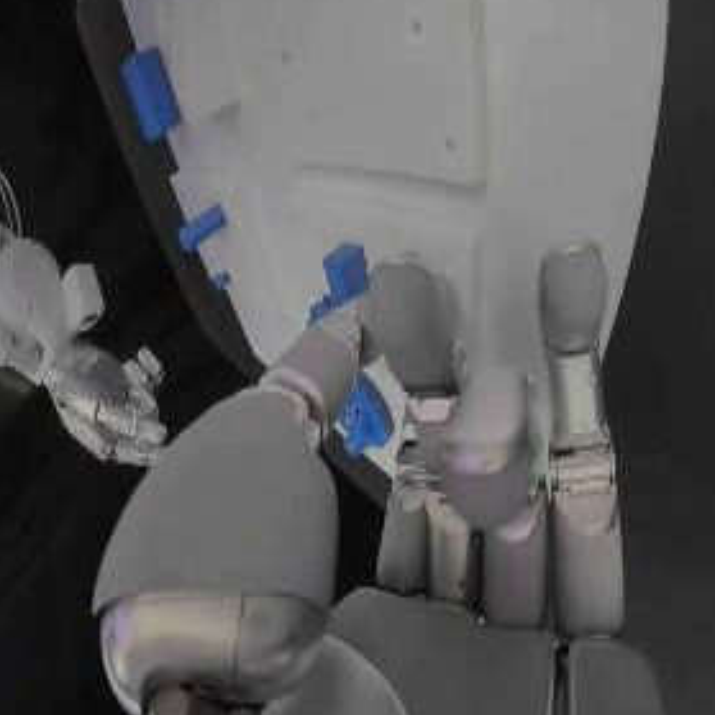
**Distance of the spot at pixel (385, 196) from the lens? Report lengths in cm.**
14.4 centimeters from the camera.

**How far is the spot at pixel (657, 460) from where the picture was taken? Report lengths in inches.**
Around 4.1 inches.

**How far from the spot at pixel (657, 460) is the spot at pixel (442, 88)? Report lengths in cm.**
I'd say 13.5 centimeters.

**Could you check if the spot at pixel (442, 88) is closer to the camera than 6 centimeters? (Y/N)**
N

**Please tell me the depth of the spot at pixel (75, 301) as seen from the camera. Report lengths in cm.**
Approximately 26.8 centimeters.

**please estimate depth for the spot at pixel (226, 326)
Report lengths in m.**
0.525 meters.

